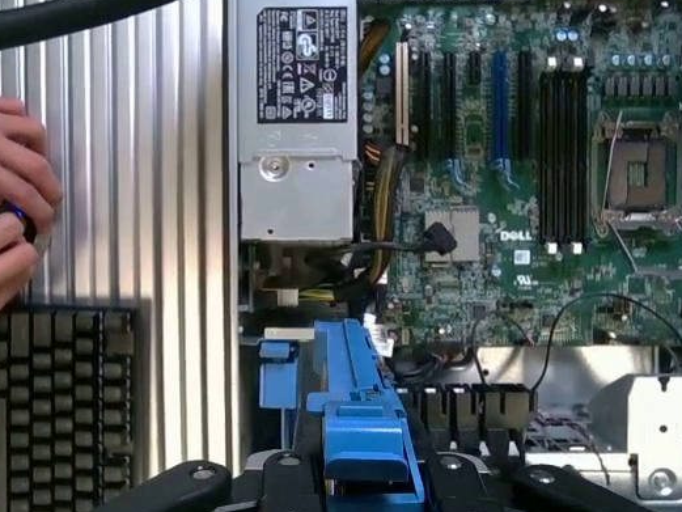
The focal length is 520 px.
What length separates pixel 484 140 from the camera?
0.442 metres

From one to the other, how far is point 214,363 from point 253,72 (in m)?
0.257

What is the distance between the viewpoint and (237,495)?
0.101 metres

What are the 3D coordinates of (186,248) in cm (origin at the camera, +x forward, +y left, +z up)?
(45.0, 13.6, 0.7)

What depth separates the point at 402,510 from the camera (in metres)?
0.102

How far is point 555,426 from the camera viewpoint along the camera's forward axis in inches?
16.37

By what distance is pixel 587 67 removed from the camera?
0.424m

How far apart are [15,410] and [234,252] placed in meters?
0.283

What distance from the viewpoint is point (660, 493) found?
0.357m

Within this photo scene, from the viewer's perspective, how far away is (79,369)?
41.0 centimetres

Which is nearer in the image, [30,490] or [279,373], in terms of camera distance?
[279,373]

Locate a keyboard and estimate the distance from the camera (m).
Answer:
[56, 415], 0.414 m

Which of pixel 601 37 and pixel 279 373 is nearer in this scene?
pixel 279 373

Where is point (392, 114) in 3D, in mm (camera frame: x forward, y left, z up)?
(439, -42, 118)

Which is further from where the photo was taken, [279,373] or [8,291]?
[8,291]

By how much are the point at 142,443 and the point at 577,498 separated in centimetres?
42.8

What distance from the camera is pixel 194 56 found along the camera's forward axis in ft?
1.488

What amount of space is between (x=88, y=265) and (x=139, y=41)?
204 mm
